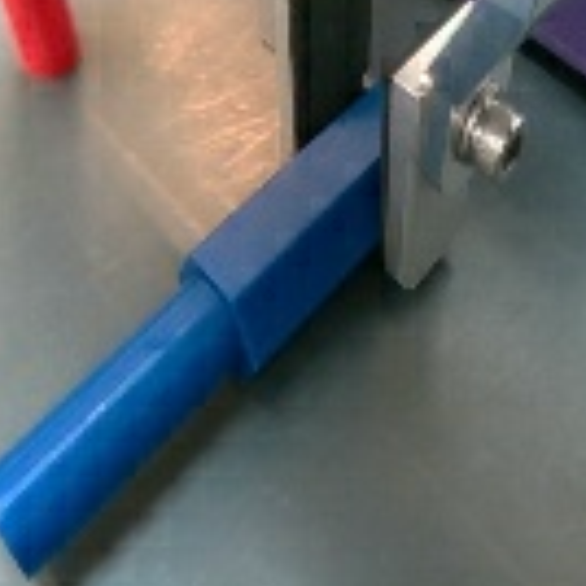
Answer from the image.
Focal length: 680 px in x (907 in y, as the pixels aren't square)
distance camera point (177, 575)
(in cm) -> The depth is 11.8 cm.
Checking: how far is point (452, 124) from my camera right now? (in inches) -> Approximately 4.8 in.
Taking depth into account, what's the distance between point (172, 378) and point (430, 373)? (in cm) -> Close to 5.1 cm.
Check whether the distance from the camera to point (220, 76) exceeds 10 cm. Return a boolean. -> true
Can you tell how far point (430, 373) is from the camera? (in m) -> Estimated at 0.137 m.
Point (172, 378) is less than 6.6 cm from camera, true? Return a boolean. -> false
